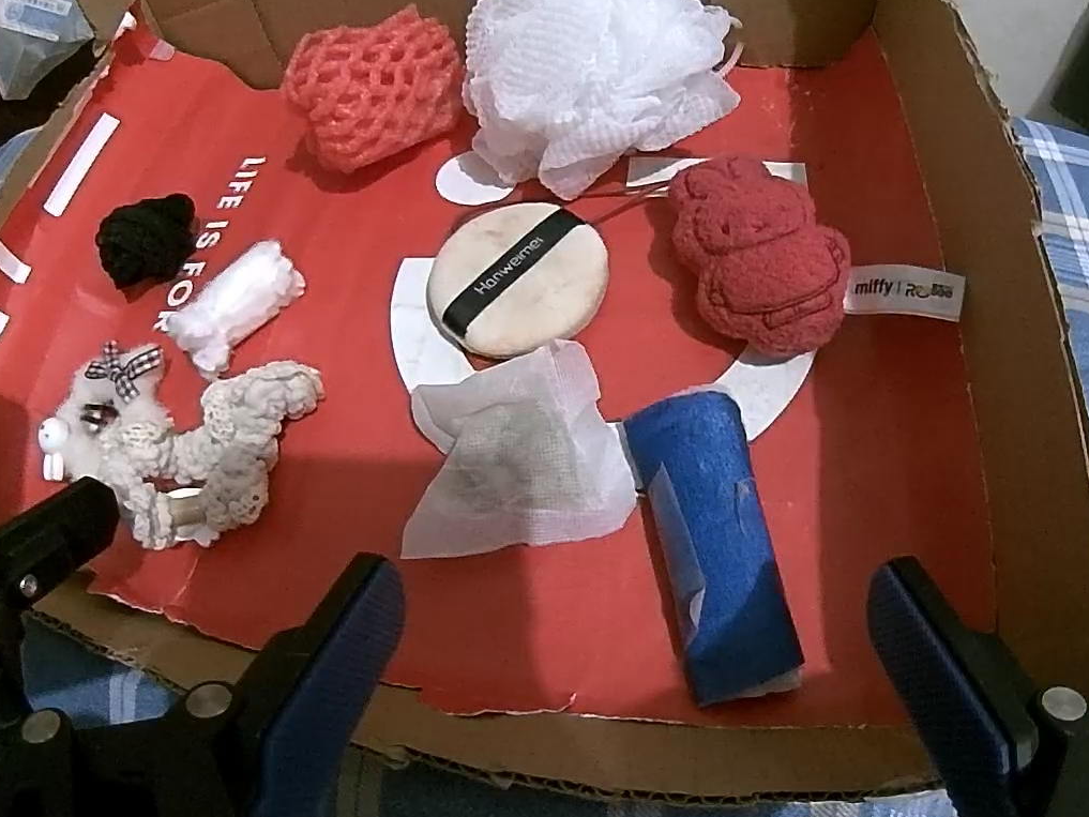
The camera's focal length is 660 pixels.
Check whether the blue roll at pixel (687, 443) measures more than 60 millimeters from side to side.
No
What would you say the width of the red plush at pixel (771, 270) is?
40 millimeters
What's the depth to the red plush at pixel (771, 270)?
170 millimeters
Camera distance of the blue roll at pixel (687, 443)?
160 millimeters
